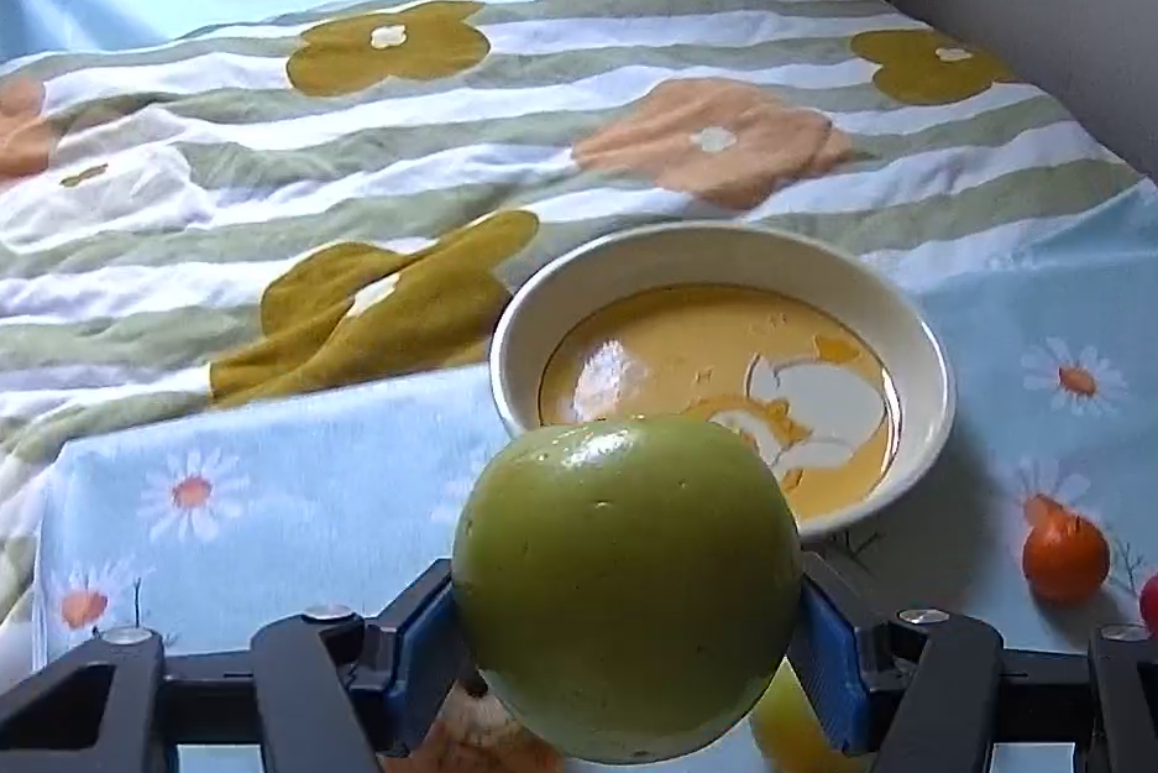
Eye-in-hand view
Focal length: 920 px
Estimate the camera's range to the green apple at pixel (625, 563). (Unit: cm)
It's about 12.0 centimetres away.
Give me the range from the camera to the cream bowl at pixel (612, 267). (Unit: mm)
462 millimetres from the camera.
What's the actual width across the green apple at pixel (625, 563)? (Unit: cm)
Just about 4.9 centimetres.
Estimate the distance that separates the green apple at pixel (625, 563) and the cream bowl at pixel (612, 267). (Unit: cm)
My estimate is 35.1 centimetres.
